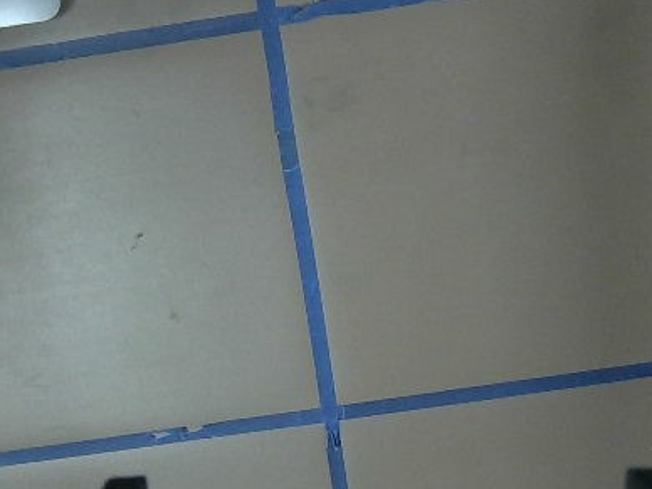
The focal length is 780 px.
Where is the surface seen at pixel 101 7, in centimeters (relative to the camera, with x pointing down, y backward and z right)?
(-12.9, -41.8, -12.2)

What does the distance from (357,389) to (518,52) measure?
8.69 inches

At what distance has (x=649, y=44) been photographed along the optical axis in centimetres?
42.6

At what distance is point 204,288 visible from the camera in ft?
1.53

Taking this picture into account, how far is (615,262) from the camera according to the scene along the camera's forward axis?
1.518 feet

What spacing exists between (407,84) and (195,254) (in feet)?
0.51

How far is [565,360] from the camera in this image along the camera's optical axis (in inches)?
18.92

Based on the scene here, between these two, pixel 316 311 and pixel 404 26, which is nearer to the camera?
pixel 404 26

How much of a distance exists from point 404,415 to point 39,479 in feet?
0.77

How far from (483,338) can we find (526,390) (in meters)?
0.04

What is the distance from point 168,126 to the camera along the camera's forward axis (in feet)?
1.44

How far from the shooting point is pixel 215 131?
0.44 meters

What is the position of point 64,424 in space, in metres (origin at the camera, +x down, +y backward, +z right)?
(0.111, -0.490, -0.162)

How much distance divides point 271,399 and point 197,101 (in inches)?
7.35

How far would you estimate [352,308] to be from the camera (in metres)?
0.47

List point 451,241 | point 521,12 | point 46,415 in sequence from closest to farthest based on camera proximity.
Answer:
1. point 521,12
2. point 451,241
3. point 46,415

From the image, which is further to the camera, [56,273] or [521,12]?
[56,273]

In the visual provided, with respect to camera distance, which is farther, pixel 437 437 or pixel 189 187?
pixel 437 437

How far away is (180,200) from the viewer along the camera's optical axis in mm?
450

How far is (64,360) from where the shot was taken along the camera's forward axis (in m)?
0.48

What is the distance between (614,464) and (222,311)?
0.27 metres

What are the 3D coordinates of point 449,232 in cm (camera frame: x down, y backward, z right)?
(-0.7, -45.7, 7.2)

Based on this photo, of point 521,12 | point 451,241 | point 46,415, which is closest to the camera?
point 521,12
